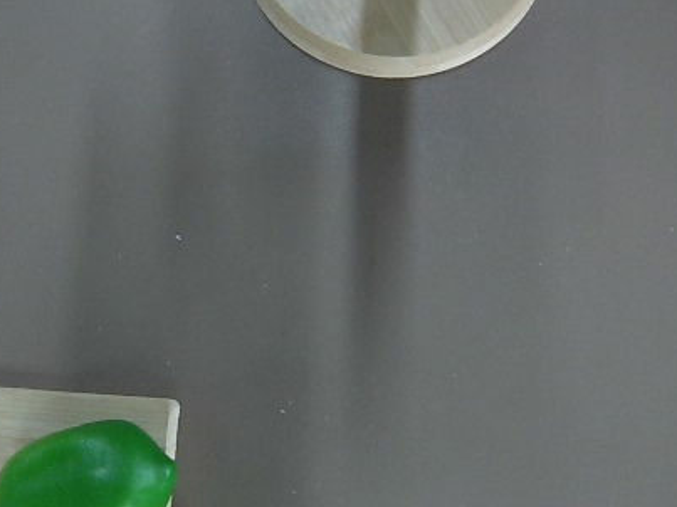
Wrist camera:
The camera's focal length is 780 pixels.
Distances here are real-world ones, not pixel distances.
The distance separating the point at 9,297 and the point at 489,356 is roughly 21.9 cm.
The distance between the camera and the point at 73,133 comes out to 36.5 cm.
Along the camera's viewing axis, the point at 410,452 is 33.9 cm out.
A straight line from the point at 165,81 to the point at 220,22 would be 3.9 cm long.
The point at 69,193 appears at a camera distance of 35.9 cm.
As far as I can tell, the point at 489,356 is 34.7 cm from the camera.
